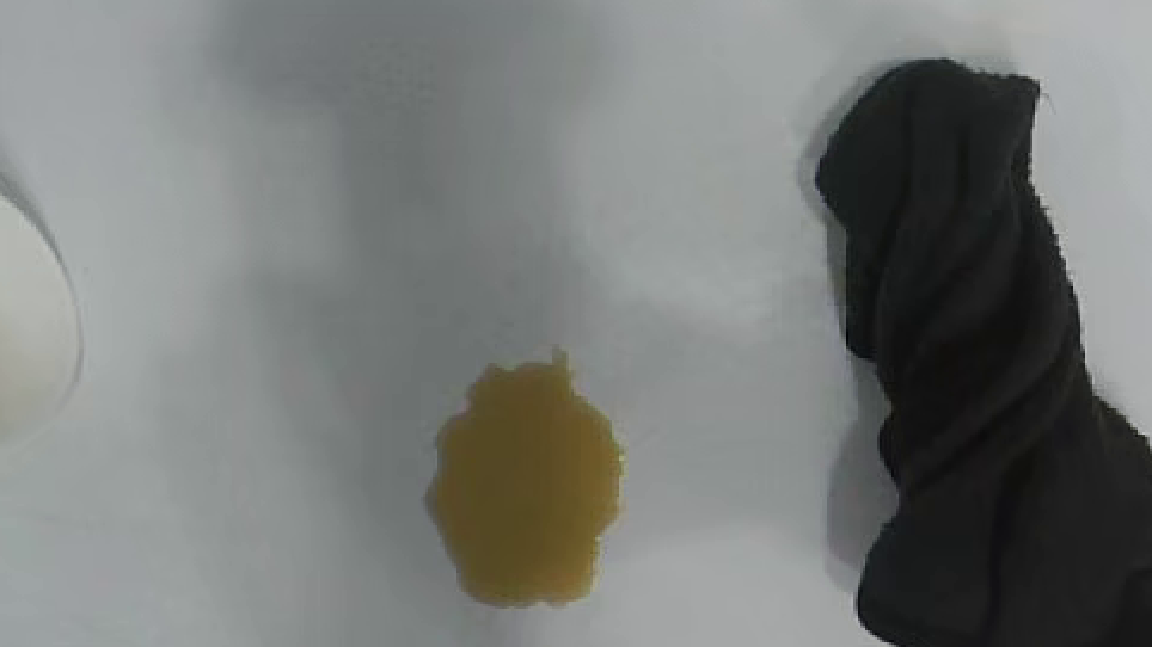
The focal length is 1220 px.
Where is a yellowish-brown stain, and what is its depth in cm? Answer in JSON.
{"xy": [527, 483], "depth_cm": 29.2}
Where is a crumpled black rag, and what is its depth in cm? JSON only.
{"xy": [993, 459], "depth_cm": 23.5}
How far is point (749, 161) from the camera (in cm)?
27.4
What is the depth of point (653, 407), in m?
0.28
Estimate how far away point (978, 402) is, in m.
0.23
